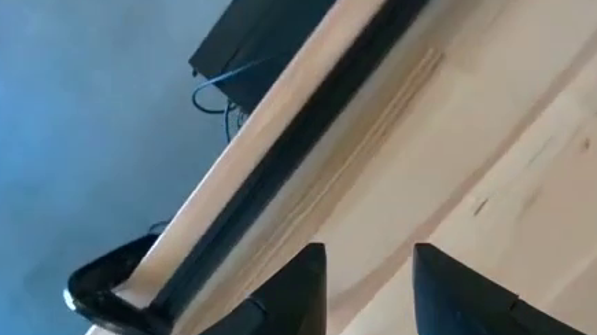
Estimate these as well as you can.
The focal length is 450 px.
Quick one: lateral offset from the jaws to the black frame rail seen at (302, 117)?
Answer: 30mm to the left
By how much should the gripper move forward to bring its tips level with the black frame rail seen at (302, 117)?
Answer: 182mm
